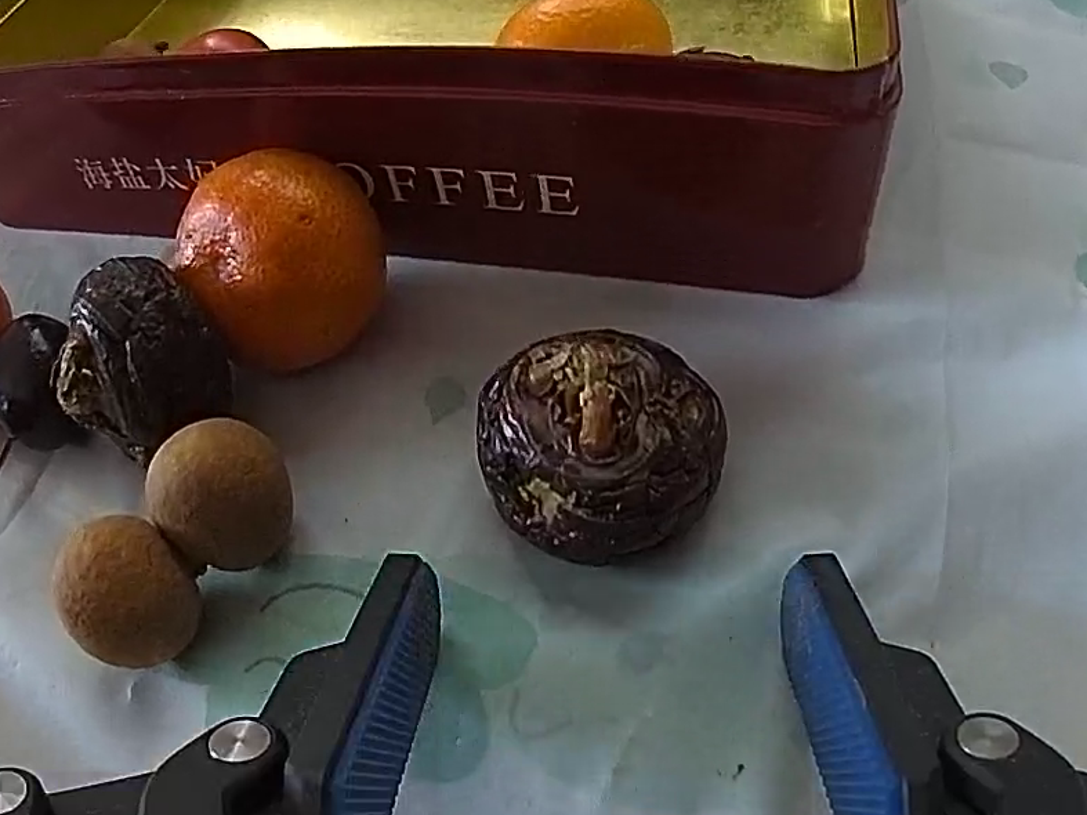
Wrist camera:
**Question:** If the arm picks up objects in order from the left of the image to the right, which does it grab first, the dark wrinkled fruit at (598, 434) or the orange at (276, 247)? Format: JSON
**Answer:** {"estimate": "the orange"}

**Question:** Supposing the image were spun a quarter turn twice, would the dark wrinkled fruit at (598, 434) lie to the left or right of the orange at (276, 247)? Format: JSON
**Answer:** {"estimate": "left"}

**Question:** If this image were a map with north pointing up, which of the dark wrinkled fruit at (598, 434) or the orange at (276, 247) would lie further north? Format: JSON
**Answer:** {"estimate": "the orange"}

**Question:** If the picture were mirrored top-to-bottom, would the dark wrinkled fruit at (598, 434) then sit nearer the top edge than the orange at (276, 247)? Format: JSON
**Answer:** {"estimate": "yes"}

